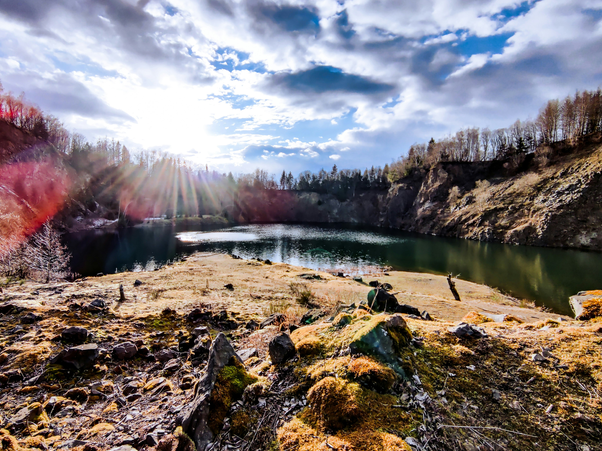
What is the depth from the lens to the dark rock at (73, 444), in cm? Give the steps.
Edges: (57, 447), (85, 441)
True size parallel to the image plane ~ 28.0 cm
Size in the image = sqrt((85 - 57)**2 + (447 - 441)**2) = 29 px
Focal length ~ 270 px
Distance = focal length * true size / size in the image = 270 * 28.0 / 29 = 260.7 cm
